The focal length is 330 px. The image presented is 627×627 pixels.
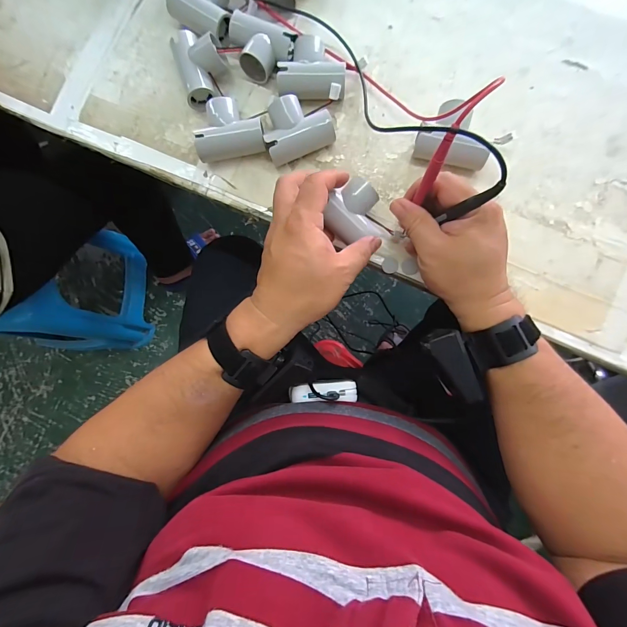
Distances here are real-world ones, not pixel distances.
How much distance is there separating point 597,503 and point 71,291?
1459 millimetres

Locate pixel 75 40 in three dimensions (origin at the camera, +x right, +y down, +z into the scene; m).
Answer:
(-0.297, -0.341, 0.407)

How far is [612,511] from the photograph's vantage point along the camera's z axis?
0.23 m

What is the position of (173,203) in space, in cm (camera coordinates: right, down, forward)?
(-48.0, -37.6, 111.7)

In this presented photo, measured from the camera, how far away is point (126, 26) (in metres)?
0.41

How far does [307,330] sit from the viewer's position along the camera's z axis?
3.626ft

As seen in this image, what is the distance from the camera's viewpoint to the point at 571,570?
0.25m

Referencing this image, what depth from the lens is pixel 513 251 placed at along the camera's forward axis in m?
0.35

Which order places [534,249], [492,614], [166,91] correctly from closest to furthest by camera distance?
[492,614] < [534,249] < [166,91]

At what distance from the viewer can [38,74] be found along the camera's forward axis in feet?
1.33

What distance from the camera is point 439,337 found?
291mm

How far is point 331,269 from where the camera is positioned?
27.3 cm

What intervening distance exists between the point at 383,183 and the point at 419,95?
0.11 m

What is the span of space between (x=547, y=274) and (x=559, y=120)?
0.17m

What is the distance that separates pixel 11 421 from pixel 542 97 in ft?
5.48

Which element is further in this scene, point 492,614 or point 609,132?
point 609,132

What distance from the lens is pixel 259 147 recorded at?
1.162 ft

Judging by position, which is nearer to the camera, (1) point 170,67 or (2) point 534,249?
(2) point 534,249

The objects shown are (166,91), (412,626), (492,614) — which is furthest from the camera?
(166,91)

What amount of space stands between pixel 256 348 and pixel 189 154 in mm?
265

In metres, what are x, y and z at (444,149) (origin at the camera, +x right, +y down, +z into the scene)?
(0.098, -0.123, 0.244)

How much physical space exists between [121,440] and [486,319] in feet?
1.06
